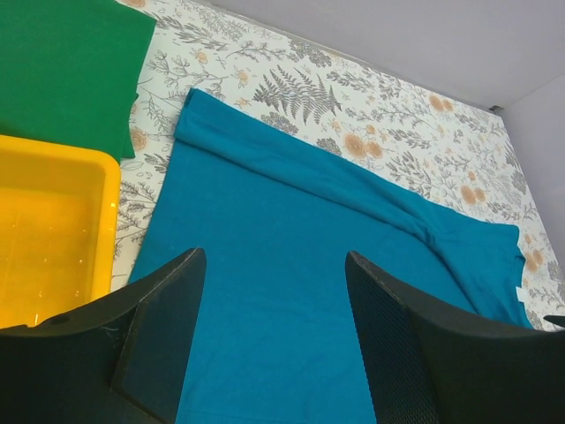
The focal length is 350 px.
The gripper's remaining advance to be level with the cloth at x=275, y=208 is 19 cm.
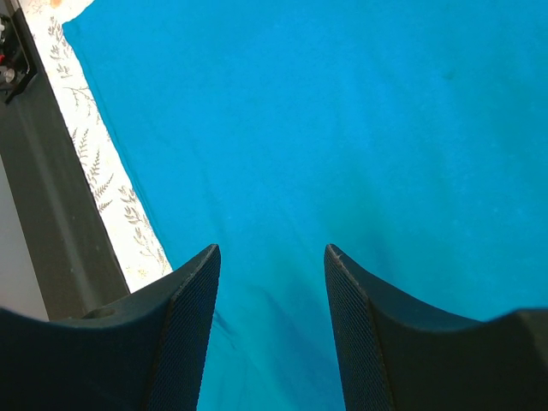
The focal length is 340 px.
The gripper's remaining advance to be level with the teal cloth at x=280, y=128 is 14 cm.
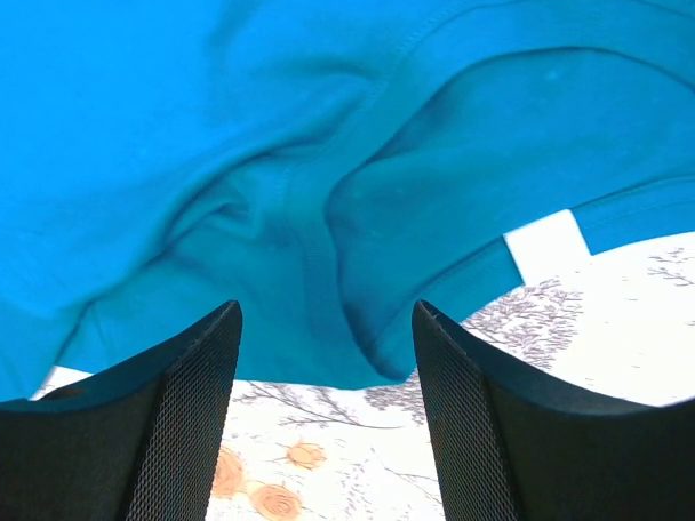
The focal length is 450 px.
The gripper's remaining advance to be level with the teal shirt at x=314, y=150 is 6 cm.
